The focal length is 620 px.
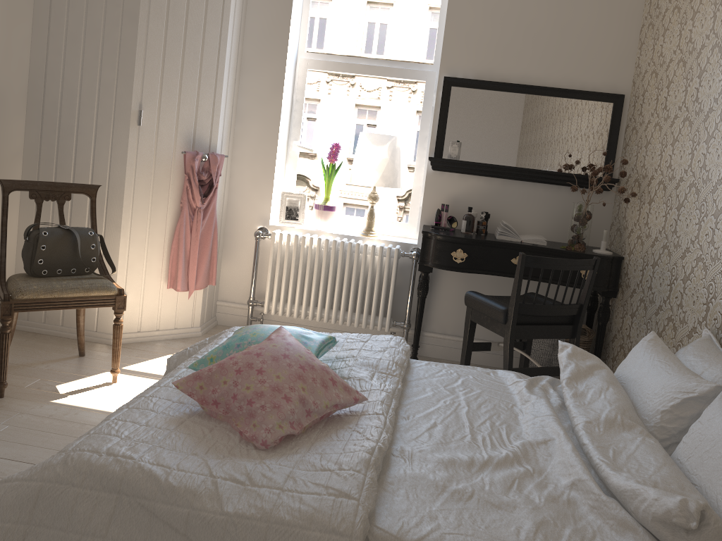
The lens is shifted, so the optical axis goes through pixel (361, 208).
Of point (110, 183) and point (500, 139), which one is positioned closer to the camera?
point (110, 183)

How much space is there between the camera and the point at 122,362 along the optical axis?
322 centimetres

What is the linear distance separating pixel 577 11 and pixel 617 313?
1.76 meters

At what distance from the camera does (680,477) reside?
1.41 metres

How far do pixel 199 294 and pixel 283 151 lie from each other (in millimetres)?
1061

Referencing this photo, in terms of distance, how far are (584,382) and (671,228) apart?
3.63 feet

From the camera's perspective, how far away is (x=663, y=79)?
3128 millimetres

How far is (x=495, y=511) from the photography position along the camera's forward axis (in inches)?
52.4

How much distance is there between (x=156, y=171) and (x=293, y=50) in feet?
3.96

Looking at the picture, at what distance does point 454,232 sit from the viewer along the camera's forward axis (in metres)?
3.63

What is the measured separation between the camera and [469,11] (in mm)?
3729

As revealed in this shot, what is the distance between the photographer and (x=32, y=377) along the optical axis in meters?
2.89

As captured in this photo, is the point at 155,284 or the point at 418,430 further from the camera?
the point at 155,284

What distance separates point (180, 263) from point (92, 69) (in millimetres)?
1166

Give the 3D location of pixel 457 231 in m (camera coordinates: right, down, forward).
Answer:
(0.57, 0.14, 3.69)

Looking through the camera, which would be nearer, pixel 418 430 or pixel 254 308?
pixel 418 430

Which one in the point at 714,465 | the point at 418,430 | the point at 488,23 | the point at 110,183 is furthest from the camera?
the point at 488,23

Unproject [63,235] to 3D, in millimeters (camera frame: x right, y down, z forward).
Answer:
(-1371, 128, 2864)

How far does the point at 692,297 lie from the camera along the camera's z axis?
247cm

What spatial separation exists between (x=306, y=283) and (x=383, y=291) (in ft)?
1.57

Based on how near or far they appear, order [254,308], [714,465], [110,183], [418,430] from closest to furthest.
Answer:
[714,465] < [418,430] < [110,183] < [254,308]

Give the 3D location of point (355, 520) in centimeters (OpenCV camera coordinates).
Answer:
(-1, 60, 119)

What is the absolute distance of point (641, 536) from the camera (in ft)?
4.10
